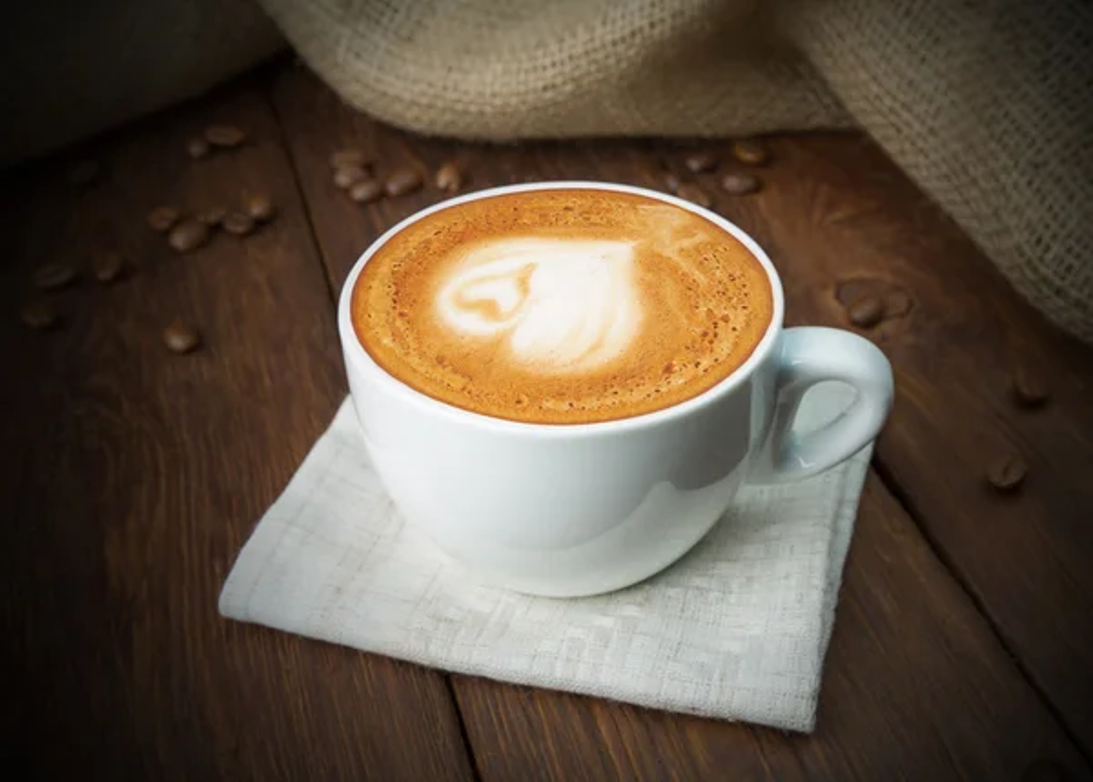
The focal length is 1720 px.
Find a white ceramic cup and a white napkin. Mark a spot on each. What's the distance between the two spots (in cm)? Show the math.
White ceramic cup: pixel (607, 467), depth ≈ 34.7 cm
White napkin: pixel (582, 644), depth ≈ 37.4 cm
Offset in the image plane ≈ 4.0 cm
Depth offset = 37.4 - 34.7 = 2.7 cm
Total distance = sqrt(offset in the image plane^2 + depth offset^2) = sqrt(4.0^2 + 2.7^2) = 4.8 cm
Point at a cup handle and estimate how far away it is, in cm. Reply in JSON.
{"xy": [802, 376], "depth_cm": 36.9}
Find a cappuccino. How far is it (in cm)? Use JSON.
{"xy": [563, 305], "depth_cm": 37.3}
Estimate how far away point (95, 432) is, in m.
0.447
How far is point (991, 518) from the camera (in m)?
0.410
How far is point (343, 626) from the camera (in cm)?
37.8
